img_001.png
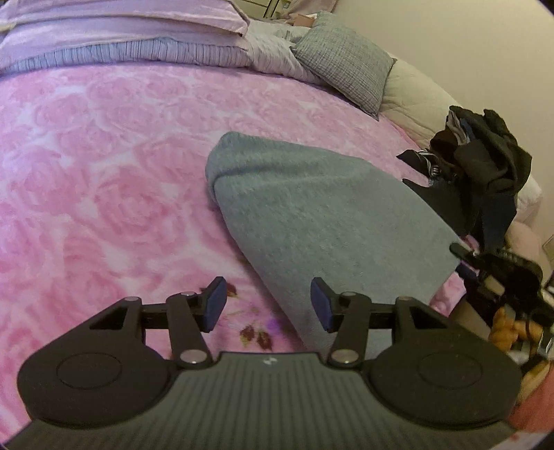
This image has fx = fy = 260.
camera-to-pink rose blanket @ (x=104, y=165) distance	25.2 centimetres
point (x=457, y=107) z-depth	59.3 centimetres
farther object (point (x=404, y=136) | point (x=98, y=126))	point (x=404, y=136)
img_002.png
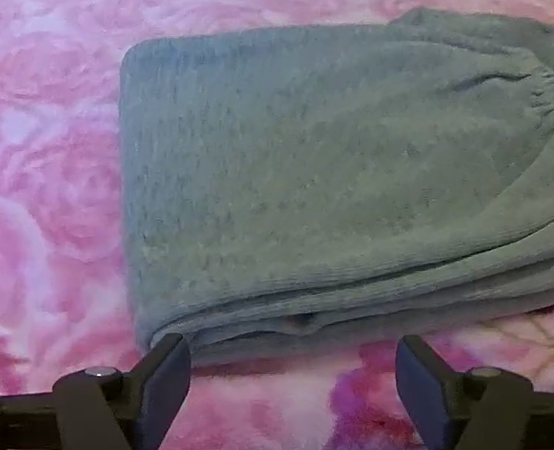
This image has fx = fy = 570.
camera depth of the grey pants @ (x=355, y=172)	30.6 centimetres
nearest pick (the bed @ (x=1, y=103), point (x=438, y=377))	point (x=438, y=377)
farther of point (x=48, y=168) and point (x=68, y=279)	point (x=48, y=168)
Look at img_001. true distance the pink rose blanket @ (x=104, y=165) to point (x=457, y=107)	86.5 centimetres
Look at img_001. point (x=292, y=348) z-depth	20.2 centimetres
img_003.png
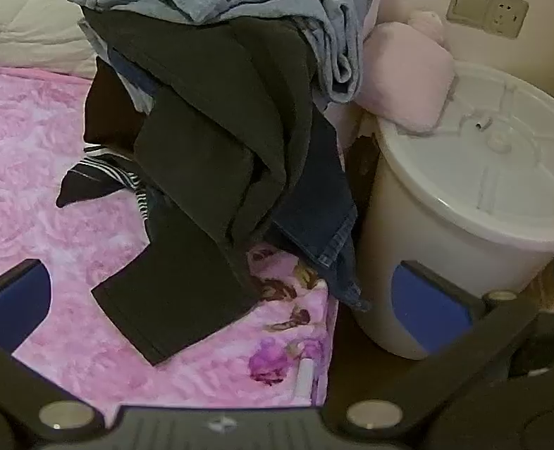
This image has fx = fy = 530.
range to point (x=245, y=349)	61.6 centimetres
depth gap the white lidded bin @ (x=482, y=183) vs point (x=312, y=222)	14.2 centimetres
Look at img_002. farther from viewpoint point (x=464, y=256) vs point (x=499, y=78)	point (x=499, y=78)
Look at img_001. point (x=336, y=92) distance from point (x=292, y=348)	93.2 centimetres
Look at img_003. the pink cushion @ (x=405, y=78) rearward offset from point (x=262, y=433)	82.7 centimetres
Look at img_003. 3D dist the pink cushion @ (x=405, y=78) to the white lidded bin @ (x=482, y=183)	22.3 centimetres
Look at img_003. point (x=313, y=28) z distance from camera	65.5 centimetres
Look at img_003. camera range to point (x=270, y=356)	60.9 centimetres
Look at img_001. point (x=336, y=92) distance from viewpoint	87.3 centimetres
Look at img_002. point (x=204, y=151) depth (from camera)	31.5 centimetres
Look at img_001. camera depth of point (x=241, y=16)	51.5 centimetres
